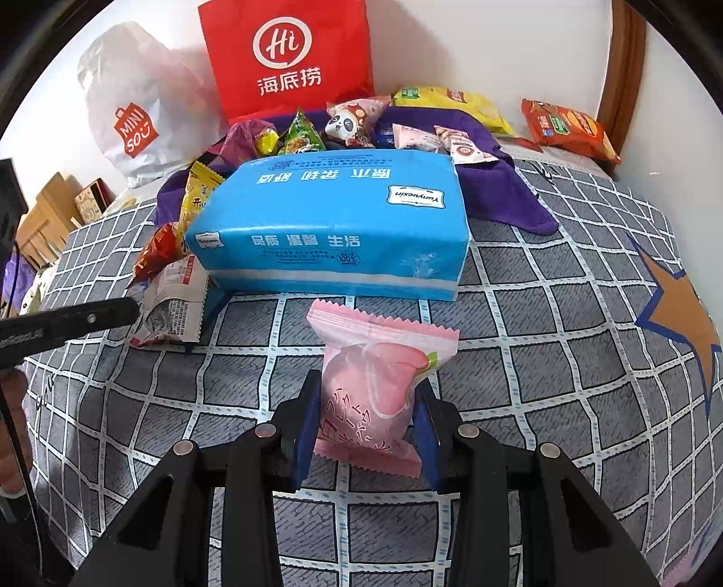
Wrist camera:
**What distance is point <350, 421> from the camera at?**
approximately 0.095 metres

**How far off is the pink wrapped snack at pixel <375, 375> from the orange packet at pixel <570, 129>?**
approximately 0.501 metres

**How far back from the lens is the pink wrapped snack at pixel <375, 375>?**
approximately 0.091 metres

**Distance from camera: which is greater, the orange packet at pixel <570, 129> or the purple towel at pixel <511, 194>?**
the orange packet

**distance camera point <192, 156>**
approximately 0.347 metres

**How far back from the lens is the blue tissue pack at pixel <330, 226>?**
approximately 0.122 metres

**From the camera's point of view, is point <587, 290> or point <534, 187> farther away?**
point <534, 187>

**how about point <220, 379>, is it farther than 0.32 metres from the camera
Write 1 for yes and 0 for no.**
0

